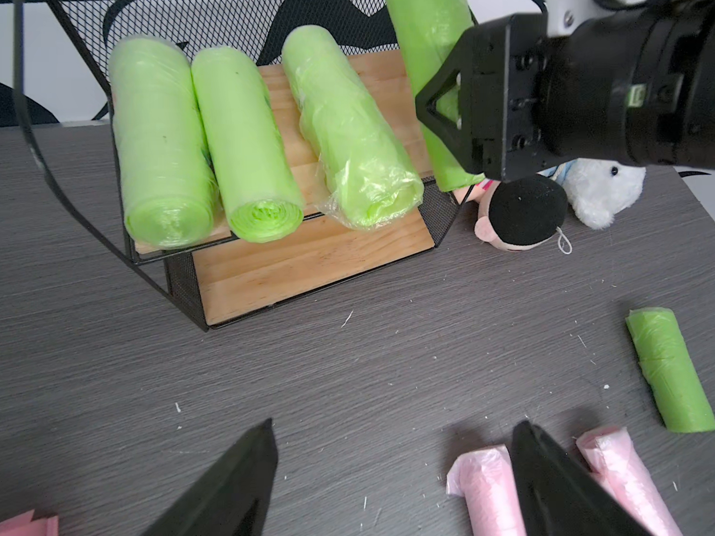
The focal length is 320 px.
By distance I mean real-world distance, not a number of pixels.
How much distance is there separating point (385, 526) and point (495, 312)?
254mm

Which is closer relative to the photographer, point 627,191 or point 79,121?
point 627,191

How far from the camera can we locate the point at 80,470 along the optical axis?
317mm

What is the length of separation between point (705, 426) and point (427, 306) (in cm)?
33.6

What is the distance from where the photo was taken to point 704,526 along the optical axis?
323mm

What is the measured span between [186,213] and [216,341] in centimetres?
20.6

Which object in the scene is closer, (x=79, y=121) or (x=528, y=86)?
(x=528, y=86)

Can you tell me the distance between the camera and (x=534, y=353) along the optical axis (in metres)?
0.390

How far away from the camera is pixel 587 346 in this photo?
398mm

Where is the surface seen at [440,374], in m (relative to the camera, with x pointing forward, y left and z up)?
(0.371, -0.099, -0.116)

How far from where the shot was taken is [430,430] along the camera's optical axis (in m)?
0.347

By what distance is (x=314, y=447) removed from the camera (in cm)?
33.4

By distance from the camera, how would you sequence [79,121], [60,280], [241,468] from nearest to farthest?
[241,468]
[60,280]
[79,121]

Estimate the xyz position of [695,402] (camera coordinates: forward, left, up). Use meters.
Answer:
(0.338, -0.392, -0.146)

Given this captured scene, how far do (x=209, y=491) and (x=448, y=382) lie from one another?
335 millimetres

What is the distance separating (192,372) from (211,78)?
26.6 cm

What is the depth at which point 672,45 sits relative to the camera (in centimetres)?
9.6

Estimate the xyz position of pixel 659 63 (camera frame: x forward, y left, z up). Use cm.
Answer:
(10.0, -10.4, 6.6)

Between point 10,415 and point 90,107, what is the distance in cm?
36.1

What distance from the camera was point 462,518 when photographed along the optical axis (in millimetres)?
316

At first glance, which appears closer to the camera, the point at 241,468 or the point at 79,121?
the point at 241,468

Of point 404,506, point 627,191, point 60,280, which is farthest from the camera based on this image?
point 627,191

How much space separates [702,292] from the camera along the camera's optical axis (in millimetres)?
447
